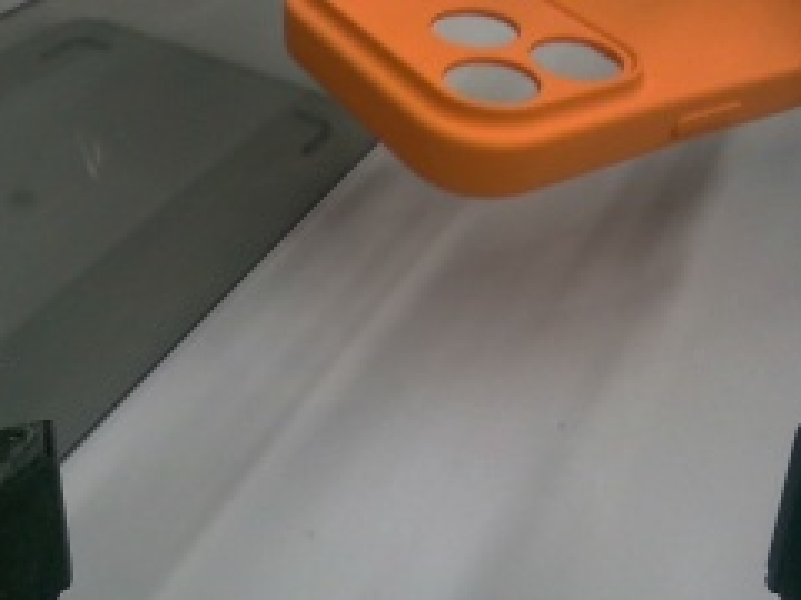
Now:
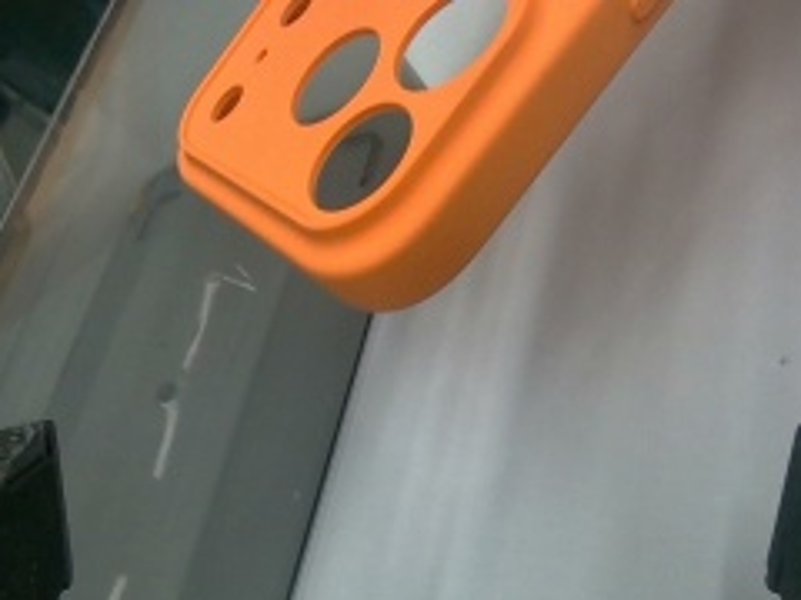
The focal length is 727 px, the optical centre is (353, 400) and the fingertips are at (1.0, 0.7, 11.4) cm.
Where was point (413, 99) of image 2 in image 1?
[542, 73]
